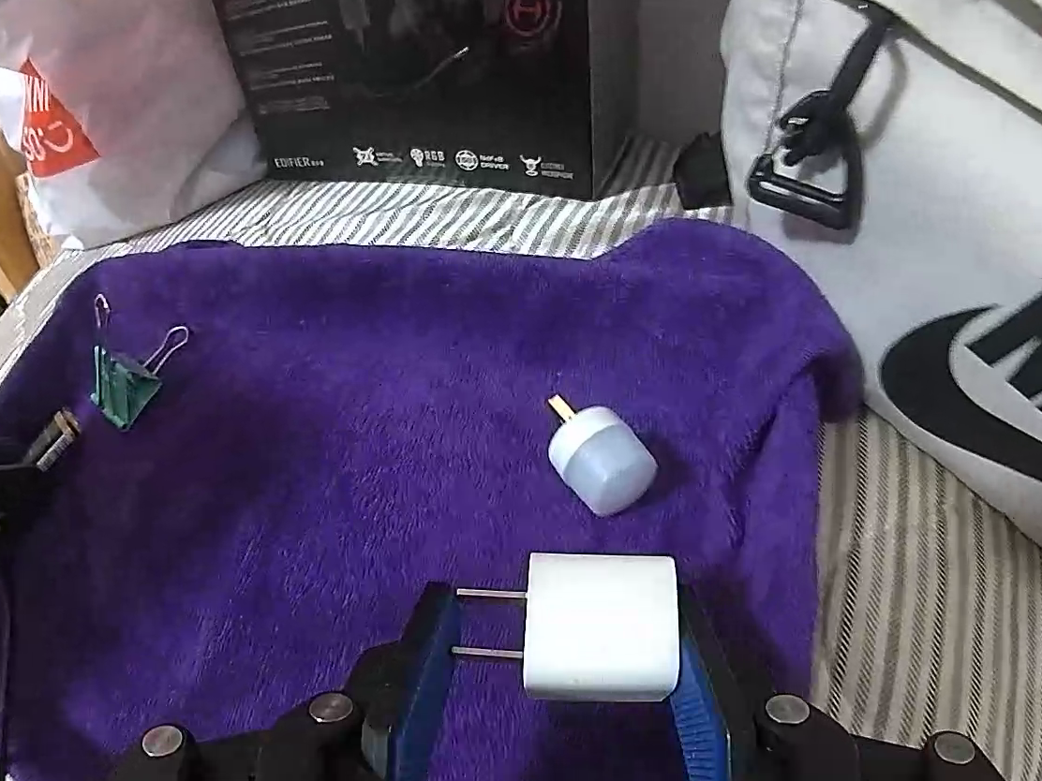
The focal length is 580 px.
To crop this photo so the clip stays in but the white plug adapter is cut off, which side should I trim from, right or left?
right
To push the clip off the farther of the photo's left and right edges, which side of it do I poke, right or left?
left
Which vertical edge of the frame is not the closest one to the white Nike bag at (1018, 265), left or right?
left
